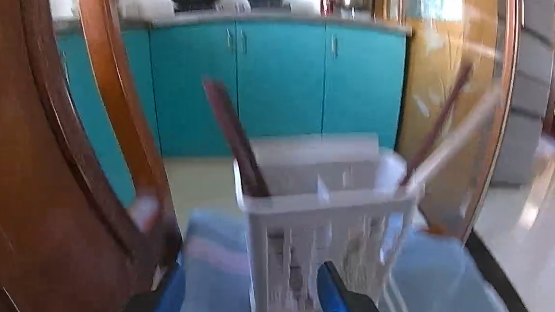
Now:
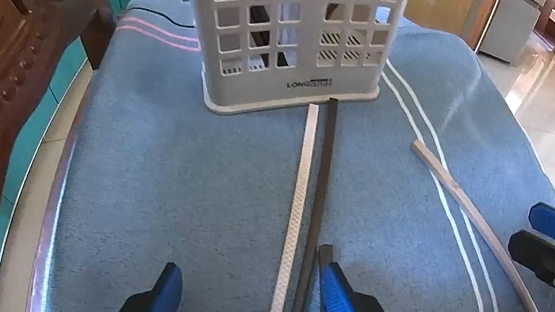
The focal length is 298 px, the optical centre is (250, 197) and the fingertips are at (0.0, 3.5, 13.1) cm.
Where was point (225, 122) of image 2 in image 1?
out of view
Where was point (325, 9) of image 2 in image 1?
[341, 264]
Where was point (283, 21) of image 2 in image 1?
[312, 277]
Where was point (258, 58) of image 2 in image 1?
[293, 299]
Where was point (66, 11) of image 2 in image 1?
[154, 245]
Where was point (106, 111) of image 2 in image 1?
out of view
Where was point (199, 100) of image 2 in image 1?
out of view
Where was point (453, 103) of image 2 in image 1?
[434, 308]
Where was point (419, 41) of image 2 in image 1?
[415, 253]
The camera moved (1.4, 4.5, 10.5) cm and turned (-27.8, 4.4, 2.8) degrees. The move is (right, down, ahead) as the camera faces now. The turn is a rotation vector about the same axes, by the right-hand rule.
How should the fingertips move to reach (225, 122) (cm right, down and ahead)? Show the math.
Same point in image 1: out of view, so can't triangulate
Depth by eye ≈ 17.9 cm
Right of the camera = (x − centre x) × depth ÷ focal length = (225 − 250) × 17.9 ÷ 298 = -1.5 cm
Down from the camera = (y − centre y) × depth ÷ focal length = (122 − 197) × 17.9 ÷ 298 = -4.5 cm
Offset = (right, down, depth) − fingertips = (-1.5, -4.5, 17.9) − (0.0, 3.5, 13.1) = (-1.5, -8.0, 4.8) cm
Between the fingers? no
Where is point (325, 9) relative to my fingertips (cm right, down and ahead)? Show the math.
Same point in image 1: (341, 264)
Lens distortion: too large to triangulate
Depth by eye ≈ 14.0 cm
Right of the camera ≈ 4.2 cm
Down from the camera ≈ -10.6 cm
Offset = (right, down, depth) − fingertips = (4.2, -10.6, 14.0) − (0.0, 3.5, 13.1) = (4.2, -14.1, 0.9) cm
Between the fingers? no
